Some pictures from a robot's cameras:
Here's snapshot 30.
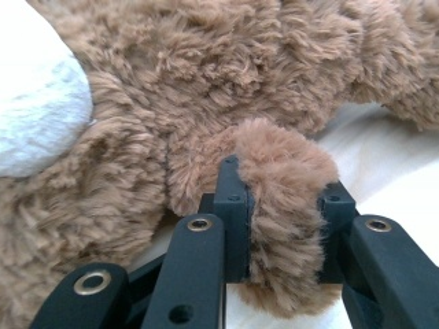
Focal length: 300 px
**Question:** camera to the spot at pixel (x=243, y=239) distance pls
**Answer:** 0.081 metres

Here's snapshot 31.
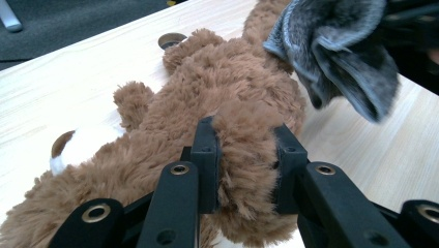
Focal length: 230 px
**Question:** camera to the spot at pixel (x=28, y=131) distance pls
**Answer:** 0.245 metres

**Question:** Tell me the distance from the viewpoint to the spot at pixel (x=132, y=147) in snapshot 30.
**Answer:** 0.109 metres

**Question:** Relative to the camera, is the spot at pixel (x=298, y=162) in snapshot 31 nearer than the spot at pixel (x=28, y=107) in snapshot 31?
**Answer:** yes

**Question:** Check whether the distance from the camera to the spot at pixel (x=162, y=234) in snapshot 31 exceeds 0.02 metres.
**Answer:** yes

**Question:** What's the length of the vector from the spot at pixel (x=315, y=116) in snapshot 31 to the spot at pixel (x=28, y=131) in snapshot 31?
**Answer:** 0.345 metres

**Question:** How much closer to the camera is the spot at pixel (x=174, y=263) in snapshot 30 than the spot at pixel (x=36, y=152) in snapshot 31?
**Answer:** 0.172 metres

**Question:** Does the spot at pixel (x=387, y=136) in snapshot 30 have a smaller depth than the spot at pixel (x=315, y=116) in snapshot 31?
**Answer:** yes

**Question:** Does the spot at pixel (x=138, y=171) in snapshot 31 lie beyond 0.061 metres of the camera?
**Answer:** yes

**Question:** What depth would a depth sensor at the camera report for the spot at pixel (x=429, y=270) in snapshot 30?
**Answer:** 0.053 metres

